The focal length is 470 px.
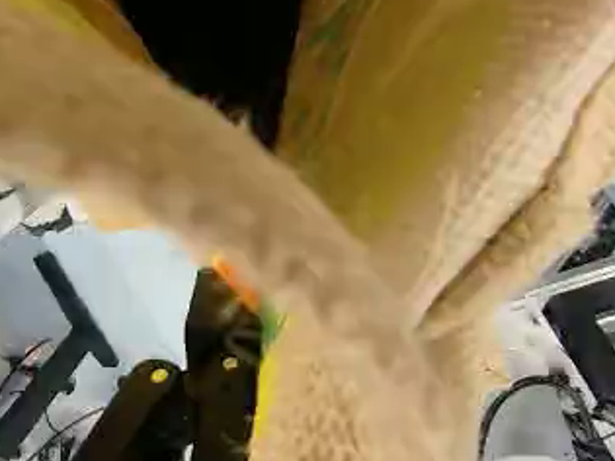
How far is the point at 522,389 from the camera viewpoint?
769mm

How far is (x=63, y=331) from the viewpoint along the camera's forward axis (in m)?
1.782

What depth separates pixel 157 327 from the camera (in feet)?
5.545

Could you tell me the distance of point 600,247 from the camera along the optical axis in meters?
0.740

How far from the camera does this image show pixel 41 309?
1742 mm

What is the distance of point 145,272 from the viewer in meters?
1.555

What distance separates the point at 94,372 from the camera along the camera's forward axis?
6.240ft
